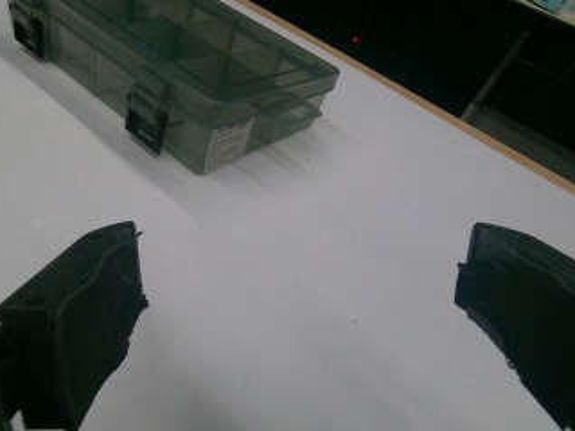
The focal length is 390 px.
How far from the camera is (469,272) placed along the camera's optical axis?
9.5cm

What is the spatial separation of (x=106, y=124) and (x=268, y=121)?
0.310 feet

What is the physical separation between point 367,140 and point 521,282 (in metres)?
0.251

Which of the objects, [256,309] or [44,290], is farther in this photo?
[256,309]

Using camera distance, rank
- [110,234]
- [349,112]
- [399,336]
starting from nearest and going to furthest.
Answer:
[110,234] < [399,336] < [349,112]

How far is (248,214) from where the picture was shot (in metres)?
0.204

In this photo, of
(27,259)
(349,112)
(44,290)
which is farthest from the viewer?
(349,112)

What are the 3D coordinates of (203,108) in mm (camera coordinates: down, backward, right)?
(-52, -187, -41)

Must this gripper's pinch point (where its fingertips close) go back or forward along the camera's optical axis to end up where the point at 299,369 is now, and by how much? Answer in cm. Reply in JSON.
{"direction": "forward", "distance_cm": 3.6}

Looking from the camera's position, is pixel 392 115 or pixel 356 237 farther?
pixel 392 115

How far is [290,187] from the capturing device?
0.235m

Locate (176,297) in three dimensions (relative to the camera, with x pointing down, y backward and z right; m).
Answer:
(0.033, -0.154, -0.044)

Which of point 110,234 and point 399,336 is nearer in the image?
point 110,234

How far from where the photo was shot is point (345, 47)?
6.470ft

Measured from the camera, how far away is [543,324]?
7.4 cm

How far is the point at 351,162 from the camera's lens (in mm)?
283

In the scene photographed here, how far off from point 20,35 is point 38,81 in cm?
4.2

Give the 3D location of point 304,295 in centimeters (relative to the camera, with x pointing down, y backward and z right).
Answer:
(3.6, -17.6, 0.7)

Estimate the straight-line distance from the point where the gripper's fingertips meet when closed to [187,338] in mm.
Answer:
63

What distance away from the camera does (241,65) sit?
0.794 ft

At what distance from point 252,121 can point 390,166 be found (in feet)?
0.419

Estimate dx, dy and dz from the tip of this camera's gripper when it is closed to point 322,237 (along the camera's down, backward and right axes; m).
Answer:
(0.005, -0.097, 0.016)

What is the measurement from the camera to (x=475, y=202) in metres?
0.301

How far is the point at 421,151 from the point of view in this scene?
33.7cm

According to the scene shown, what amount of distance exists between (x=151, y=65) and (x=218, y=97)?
0.135 ft

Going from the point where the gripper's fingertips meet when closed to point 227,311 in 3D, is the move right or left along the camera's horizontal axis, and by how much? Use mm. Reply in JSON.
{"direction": "left", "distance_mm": 27}

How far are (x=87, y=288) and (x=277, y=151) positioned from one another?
20.4 centimetres
